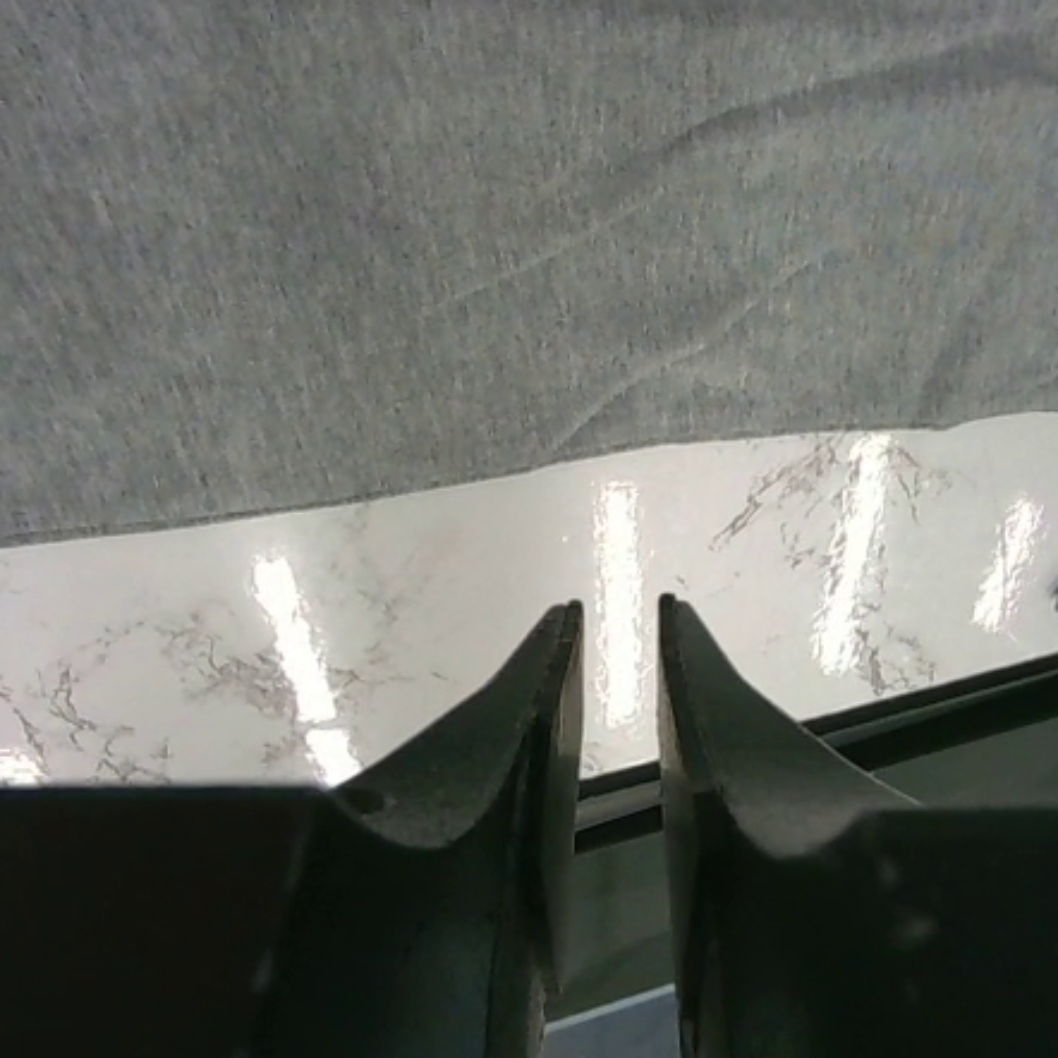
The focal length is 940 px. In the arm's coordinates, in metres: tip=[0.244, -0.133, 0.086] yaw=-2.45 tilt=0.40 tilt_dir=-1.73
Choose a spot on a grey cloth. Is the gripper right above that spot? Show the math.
Grey cloth: at (254, 216)
Going straight down, the gripper lands at: (516, 397)
Offset right in the picture ≈ -0.046 m
Offset up in the picture ≈ 0.047 m
Picture right, in the arm's axes = (cos(yaw), sin(yaw)) = (cos(-2.45), sin(-2.45)) = (-0.770, -0.638)
Picture up, in the arm's axes = (-sin(yaw), cos(yaw)) = (0.638, -0.770)
Move = offset right · picture right + offset up · picture up = -0.046 · (-0.770, -0.638) + 0.047 · (0.638, -0.770) = (0.065, -0.007) m
Goal = tip + move = (0.244, -0.133) + (0.065, -0.007) = (0.309, -0.140) m
Length of the move = √(0.065² + (-0.007)²) = 0.065 m
Lined up (within 0.02 m)? 0.065 ≥ 0.02, so no
